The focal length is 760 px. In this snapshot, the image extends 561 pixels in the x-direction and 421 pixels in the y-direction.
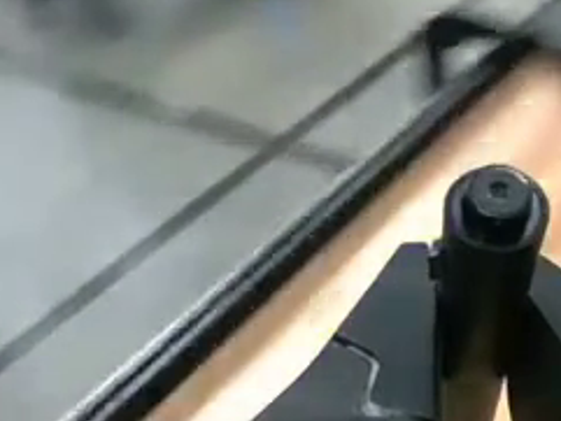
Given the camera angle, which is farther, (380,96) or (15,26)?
(15,26)

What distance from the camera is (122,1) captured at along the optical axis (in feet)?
13.186

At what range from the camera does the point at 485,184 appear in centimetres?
8.0

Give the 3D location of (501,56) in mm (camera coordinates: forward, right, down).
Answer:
(630, 193, -134)

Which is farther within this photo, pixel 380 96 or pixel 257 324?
pixel 380 96

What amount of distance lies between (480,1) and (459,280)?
3.029m

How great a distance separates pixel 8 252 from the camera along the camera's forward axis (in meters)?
2.368

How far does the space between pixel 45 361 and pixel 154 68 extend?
62.00 inches

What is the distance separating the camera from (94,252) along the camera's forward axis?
7.363 feet

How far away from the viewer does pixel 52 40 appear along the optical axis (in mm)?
3790

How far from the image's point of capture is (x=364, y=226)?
524mm

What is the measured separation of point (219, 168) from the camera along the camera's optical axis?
2420 mm

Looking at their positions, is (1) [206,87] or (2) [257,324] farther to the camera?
(1) [206,87]

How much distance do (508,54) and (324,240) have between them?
25.6 centimetres

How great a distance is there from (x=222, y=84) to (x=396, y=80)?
69.8cm

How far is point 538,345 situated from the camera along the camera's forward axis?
0.078 m

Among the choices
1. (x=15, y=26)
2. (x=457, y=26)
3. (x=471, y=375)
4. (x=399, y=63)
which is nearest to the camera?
(x=471, y=375)

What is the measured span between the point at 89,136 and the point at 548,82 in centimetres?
241.2

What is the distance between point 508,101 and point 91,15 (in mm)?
3655

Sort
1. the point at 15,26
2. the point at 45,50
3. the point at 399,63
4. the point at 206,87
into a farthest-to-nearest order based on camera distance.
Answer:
the point at 15,26 → the point at 45,50 → the point at 206,87 → the point at 399,63

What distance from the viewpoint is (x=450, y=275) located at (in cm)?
8.4

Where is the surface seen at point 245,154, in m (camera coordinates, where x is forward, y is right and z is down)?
(2.442, -0.098, -0.179)

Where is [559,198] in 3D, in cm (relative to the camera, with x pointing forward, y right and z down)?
(48.4, 18.8, -0.7)
